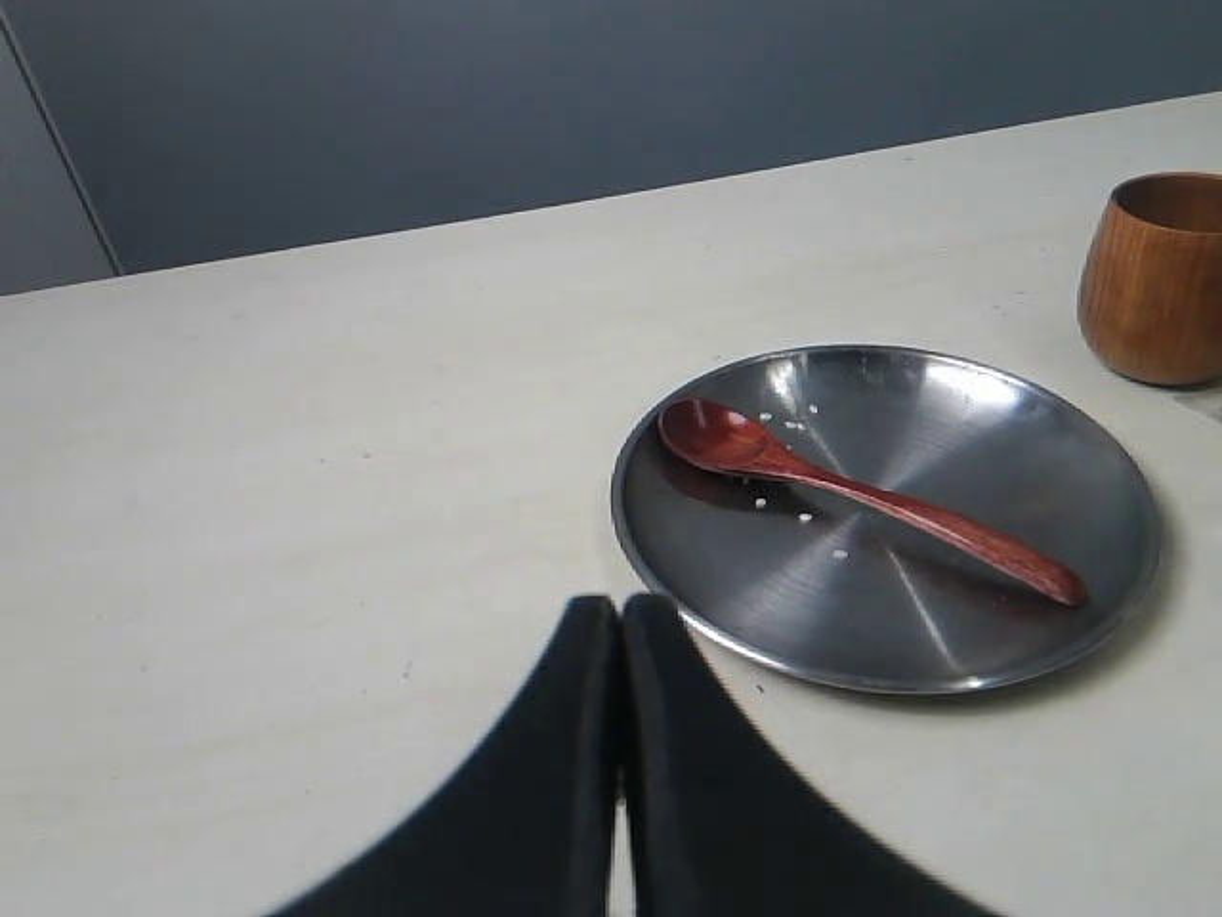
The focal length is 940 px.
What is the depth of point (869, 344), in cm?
44.6
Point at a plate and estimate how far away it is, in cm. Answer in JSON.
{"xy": [812, 583], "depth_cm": 34.4}
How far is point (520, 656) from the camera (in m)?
0.335
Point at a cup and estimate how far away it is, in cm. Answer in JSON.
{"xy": [1152, 277], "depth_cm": 39.1}
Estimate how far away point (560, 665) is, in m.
0.095
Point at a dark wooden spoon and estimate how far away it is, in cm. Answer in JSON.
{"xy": [701, 430], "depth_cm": 40.9}
